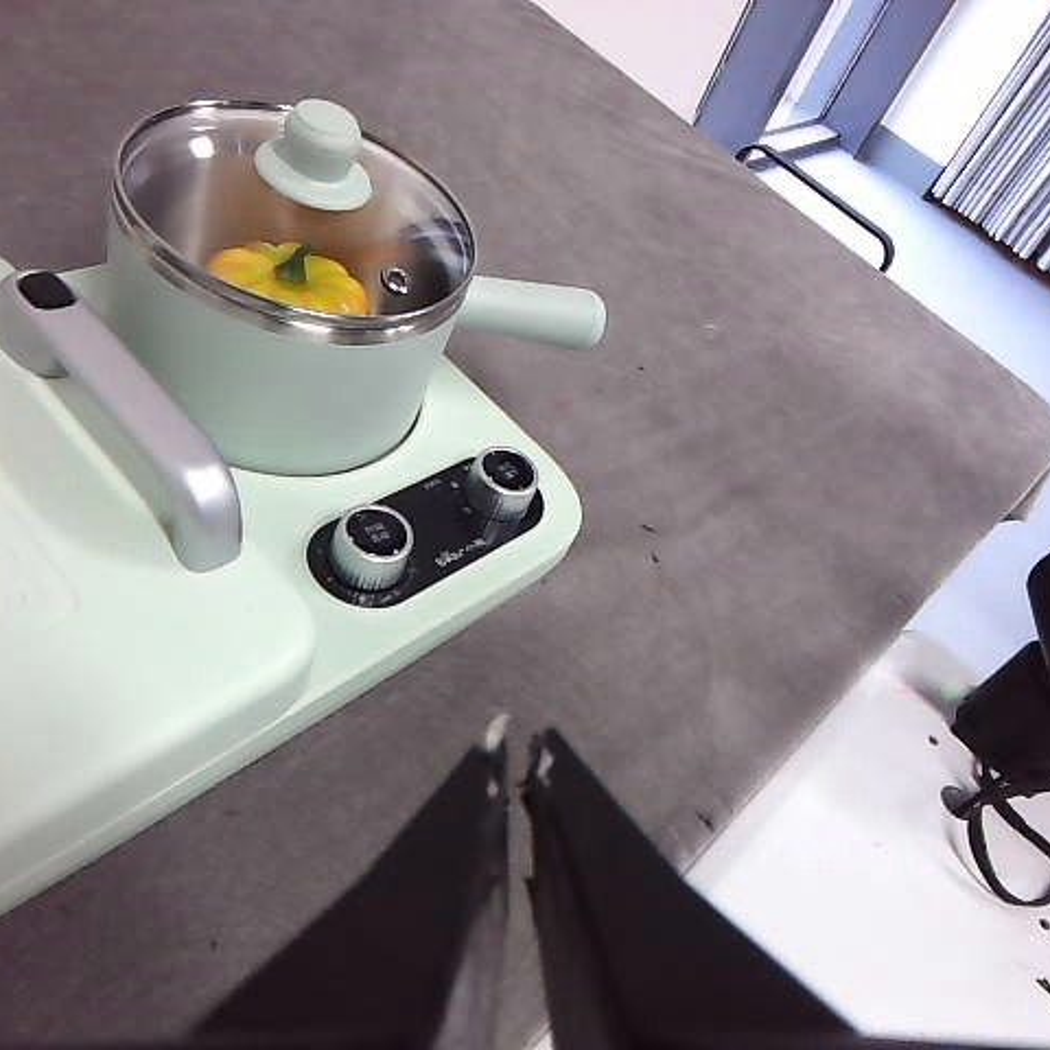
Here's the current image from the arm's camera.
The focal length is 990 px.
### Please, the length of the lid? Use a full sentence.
From one end to the other, the lid is roughly 15.6 cm.

